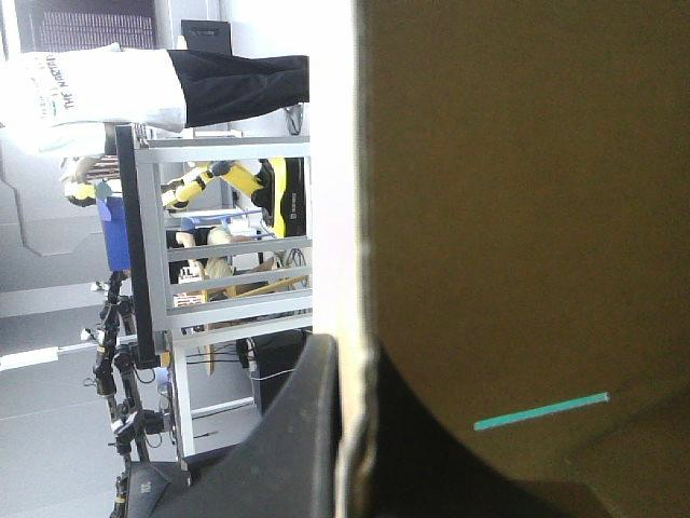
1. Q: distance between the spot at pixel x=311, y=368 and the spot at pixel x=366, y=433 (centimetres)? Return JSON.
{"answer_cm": 2.1}
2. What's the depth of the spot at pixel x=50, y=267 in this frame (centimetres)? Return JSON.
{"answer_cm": 443.3}
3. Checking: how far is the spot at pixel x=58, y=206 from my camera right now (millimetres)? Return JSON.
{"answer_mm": 4372}
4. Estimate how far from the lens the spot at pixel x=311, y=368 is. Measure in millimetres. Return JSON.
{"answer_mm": 98}
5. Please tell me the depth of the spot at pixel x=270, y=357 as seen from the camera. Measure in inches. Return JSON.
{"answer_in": 82.9}
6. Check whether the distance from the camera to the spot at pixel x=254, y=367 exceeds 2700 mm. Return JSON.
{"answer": false}
